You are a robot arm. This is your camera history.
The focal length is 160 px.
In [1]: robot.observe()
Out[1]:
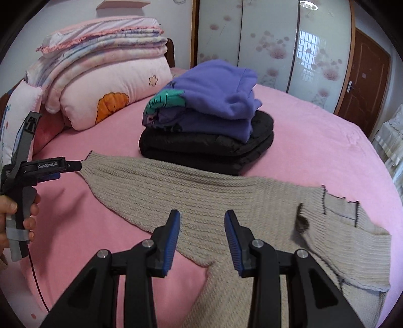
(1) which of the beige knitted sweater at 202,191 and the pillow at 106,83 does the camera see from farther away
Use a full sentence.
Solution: Looking at the beige knitted sweater at 202,191 and the pillow at 106,83, the one further back is the pillow.
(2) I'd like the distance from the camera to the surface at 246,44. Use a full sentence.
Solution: Relative to the camera, the surface at 246,44 sits at a depth of 1372 millimetres.
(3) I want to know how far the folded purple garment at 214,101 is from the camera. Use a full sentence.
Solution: The camera is separated from the folded purple garment at 214,101 by 260 millimetres.
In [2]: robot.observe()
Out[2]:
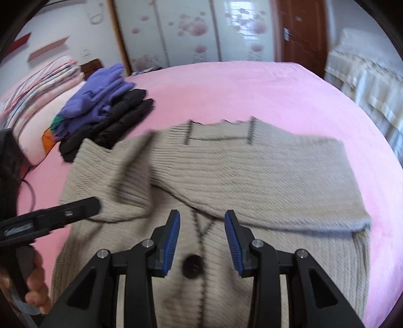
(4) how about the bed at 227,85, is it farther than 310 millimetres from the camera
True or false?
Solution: True.
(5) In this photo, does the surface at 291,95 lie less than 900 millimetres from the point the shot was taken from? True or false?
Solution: True.
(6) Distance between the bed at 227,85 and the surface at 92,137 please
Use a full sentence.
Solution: distance from the bed at 227,85 to the surface at 92,137 is roughly 530 millimetres
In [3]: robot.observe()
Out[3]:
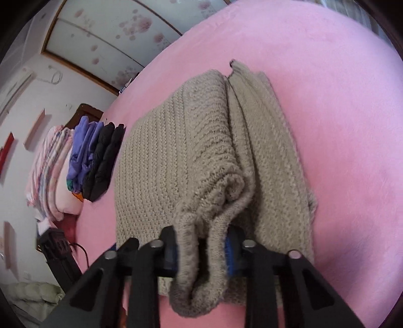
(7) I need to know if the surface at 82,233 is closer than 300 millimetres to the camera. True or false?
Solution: False.
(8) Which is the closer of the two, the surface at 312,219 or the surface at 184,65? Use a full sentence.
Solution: In the comparison between the surface at 312,219 and the surface at 184,65, the closer to the camera is the surface at 312,219.
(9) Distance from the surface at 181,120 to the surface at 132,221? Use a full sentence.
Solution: The distance from the surface at 132,221 to the surface at 181,120 is 153 millimetres.
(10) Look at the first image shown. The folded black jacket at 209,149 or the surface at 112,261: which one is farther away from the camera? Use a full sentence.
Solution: As for the folded black jacket at 209,149 and the surface at 112,261, the farther away is the folded black jacket at 209,149.
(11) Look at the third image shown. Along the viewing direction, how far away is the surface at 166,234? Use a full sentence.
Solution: The camera is separated from the surface at 166,234 by 92 millimetres.
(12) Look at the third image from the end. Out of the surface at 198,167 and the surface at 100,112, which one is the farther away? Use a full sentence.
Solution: Comparing the surface at 100,112 and the surface at 198,167, the more distant object is the surface at 100,112.
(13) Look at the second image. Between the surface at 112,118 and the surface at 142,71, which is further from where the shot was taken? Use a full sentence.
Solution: Depth comparison of the surface at 142,71 and the surface at 112,118: the farther is the surface at 142,71.
